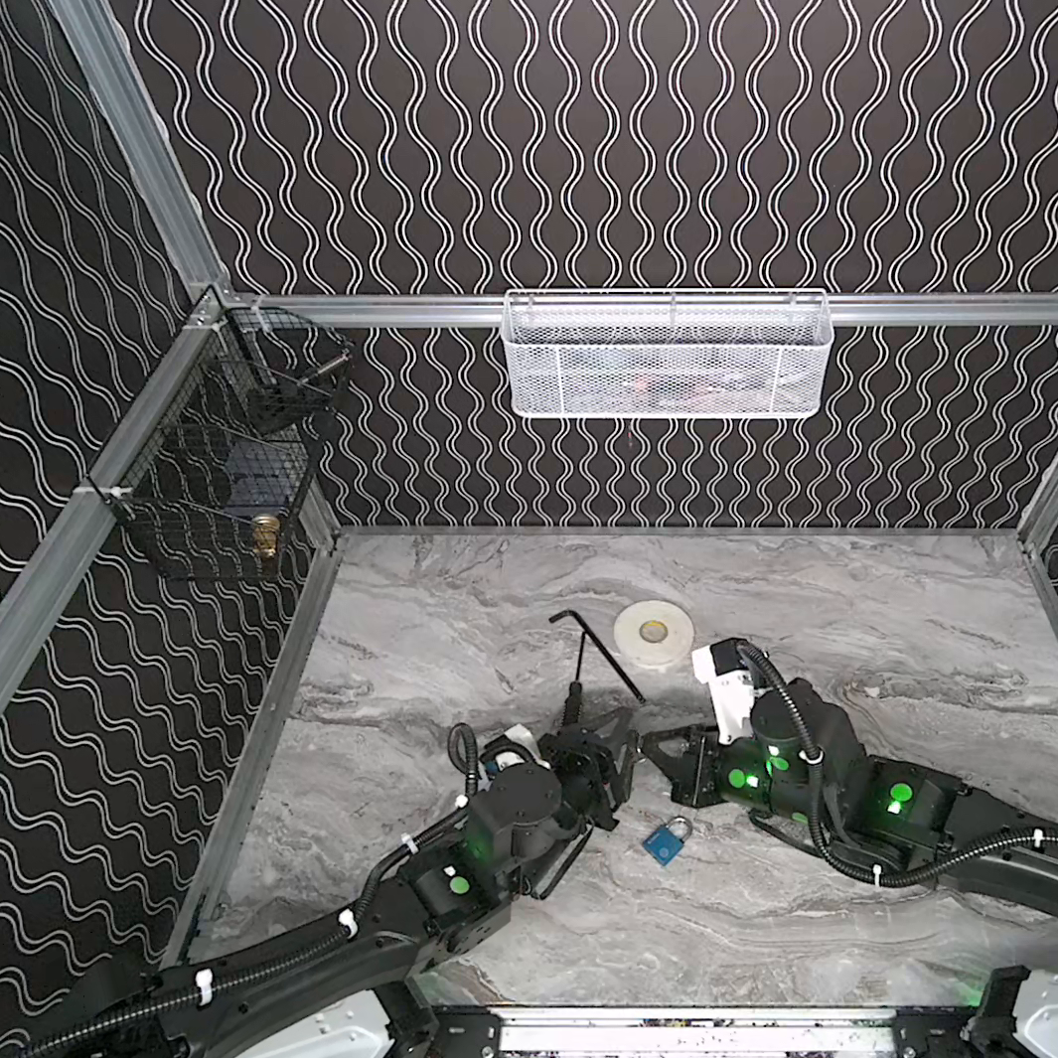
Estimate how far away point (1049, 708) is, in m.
1.02
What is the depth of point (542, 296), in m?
0.96
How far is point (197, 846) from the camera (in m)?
0.93
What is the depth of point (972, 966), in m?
0.82
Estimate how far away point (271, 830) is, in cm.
90.8
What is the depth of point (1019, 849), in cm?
49.2
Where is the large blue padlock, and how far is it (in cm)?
(663, 844), 89.0 cm
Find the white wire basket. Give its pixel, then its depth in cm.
(680, 343), 60.4 cm
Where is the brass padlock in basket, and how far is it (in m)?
(265, 526), 0.825 m
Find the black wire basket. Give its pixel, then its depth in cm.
(219, 469), 94.7 cm
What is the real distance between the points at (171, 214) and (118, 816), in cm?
66.6
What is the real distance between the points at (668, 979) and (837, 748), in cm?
42.8
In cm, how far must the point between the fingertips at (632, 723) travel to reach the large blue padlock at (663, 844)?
20.6
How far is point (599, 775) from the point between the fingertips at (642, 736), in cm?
6.4
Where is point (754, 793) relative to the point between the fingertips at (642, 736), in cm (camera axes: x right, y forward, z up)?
9.2, -10.8, -2.8
